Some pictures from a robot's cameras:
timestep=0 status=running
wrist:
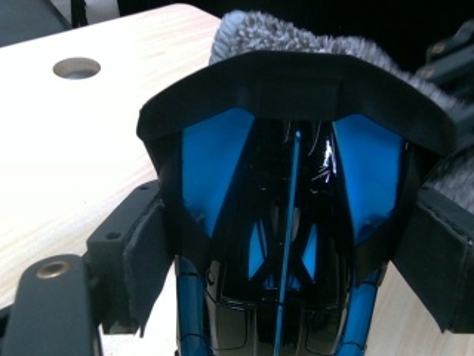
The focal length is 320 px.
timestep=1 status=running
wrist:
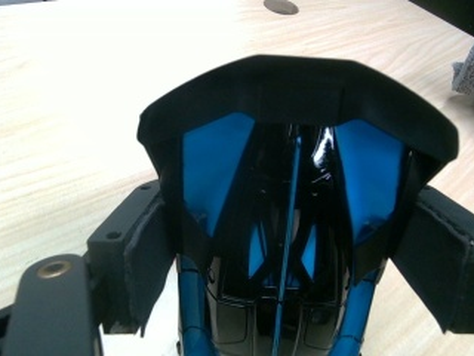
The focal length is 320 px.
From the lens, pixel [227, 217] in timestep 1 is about 79 mm away.
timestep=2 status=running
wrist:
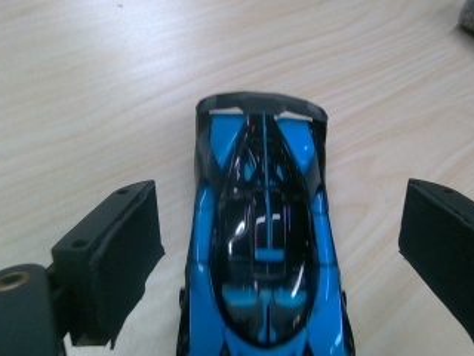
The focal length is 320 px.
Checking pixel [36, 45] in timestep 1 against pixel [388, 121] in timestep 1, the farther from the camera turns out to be pixel [36, 45] in timestep 1.
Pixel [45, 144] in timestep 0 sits 286 mm from the camera.
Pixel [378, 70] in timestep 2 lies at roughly 243 mm from the camera.
